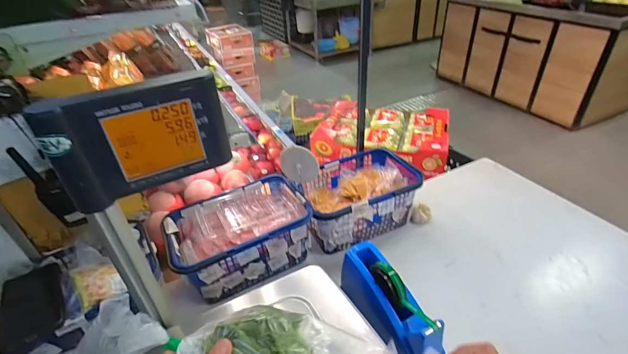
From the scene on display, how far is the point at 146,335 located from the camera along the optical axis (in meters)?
0.301

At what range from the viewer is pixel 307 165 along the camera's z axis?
2.314 feet

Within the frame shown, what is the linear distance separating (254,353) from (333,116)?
1.276 metres

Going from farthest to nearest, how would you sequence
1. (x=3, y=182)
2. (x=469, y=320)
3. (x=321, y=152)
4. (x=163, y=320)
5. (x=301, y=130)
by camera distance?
1. (x=301, y=130)
2. (x=321, y=152)
3. (x=469, y=320)
4. (x=3, y=182)
5. (x=163, y=320)

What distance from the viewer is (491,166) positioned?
102.3 centimetres

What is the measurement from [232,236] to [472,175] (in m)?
0.709

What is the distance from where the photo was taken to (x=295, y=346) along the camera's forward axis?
0.336 metres

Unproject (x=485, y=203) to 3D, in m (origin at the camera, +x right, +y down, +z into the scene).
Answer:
(0.436, 0.068, 0.871)

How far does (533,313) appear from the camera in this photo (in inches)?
25.36

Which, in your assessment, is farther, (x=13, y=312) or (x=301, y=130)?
(x=301, y=130)

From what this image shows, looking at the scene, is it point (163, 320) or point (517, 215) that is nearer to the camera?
point (163, 320)

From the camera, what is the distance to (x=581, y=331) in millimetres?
617

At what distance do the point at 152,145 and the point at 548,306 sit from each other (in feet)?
2.381

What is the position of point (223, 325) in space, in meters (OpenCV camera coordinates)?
(-0.088, 0.146, 0.336)

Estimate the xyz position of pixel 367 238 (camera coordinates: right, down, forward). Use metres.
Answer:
(0.122, 0.139, 0.777)

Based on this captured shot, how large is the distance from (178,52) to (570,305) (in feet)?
4.654

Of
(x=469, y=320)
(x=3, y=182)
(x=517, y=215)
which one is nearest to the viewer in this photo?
(x=3, y=182)

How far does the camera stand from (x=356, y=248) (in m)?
0.677

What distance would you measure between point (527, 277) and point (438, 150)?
583 millimetres

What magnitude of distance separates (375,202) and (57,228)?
1.999 feet

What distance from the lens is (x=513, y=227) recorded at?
0.775 metres

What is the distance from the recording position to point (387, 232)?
807 mm

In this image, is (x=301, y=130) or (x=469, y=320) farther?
(x=301, y=130)
